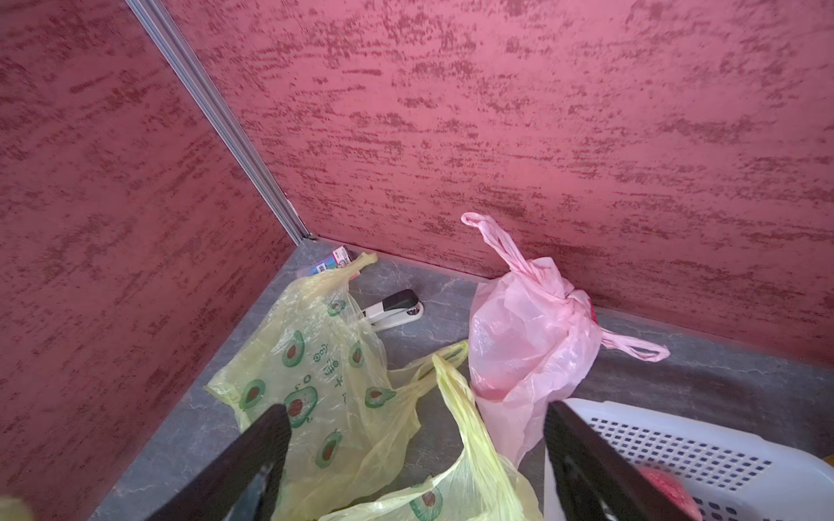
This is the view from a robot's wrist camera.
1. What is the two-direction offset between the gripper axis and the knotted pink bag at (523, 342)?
144 mm to the right / 179 mm down
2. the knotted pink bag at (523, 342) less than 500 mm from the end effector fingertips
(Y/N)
Y
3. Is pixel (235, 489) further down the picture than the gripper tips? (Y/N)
Y
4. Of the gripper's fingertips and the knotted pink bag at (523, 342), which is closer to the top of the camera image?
the knotted pink bag at (523, 342)
